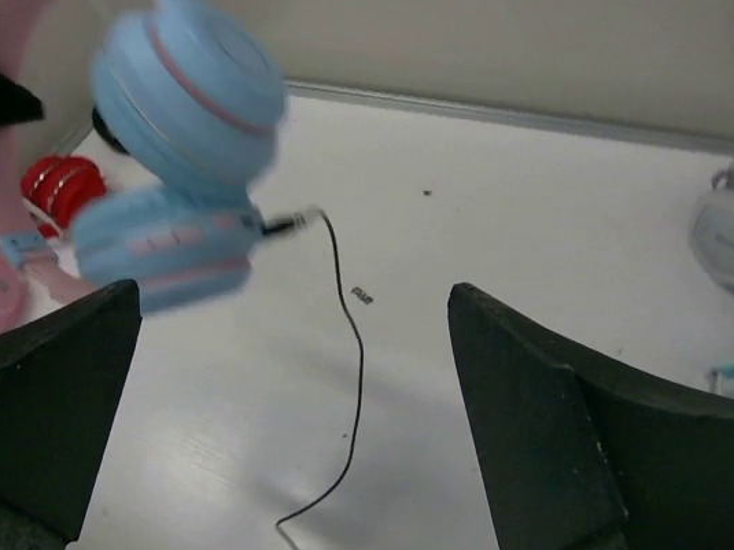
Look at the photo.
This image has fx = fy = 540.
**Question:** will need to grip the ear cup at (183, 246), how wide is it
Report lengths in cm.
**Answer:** 5 cm

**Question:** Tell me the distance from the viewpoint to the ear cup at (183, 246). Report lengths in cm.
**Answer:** 24 cm

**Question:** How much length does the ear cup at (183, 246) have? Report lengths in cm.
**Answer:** 9 cm

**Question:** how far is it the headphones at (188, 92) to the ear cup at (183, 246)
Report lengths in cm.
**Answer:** 7 cm

